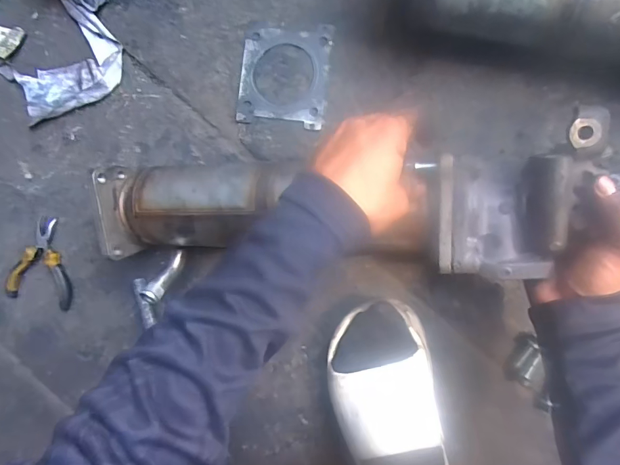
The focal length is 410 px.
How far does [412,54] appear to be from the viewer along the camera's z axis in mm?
440

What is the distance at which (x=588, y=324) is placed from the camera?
305 mm

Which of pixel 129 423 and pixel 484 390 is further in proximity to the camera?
pixel 484 390

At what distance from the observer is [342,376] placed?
0.42 meters

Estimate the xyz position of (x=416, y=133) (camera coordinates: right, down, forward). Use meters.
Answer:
(0.118, -0.109, 0.444)

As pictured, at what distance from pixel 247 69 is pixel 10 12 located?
0.30 meters

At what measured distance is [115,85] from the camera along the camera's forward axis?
49.1 centimetres

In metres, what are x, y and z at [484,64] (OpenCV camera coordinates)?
(0.188, -0.182, 0.430)

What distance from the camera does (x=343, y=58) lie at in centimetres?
45.0

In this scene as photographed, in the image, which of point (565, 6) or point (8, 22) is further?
point (8, 22)

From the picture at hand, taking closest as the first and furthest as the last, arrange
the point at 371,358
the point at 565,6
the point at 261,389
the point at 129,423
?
the point at 129,423
the point at 565,6
the point at 371,358
the point at 261,389

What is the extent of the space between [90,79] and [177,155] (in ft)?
0.43

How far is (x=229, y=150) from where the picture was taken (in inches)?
19.18

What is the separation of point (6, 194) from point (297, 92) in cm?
38.8

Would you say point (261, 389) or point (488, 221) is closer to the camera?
point (488, 221)

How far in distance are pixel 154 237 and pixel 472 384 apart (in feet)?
1.30

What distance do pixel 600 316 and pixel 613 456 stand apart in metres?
0.10

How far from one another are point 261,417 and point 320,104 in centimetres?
38.1

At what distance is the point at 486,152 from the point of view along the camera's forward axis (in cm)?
43.7

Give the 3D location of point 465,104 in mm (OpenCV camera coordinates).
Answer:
(171, -140, 437)

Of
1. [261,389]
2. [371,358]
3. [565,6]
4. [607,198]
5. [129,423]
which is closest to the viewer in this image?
[129,423]

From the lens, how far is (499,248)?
34.7 cm

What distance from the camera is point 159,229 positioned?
0.41m
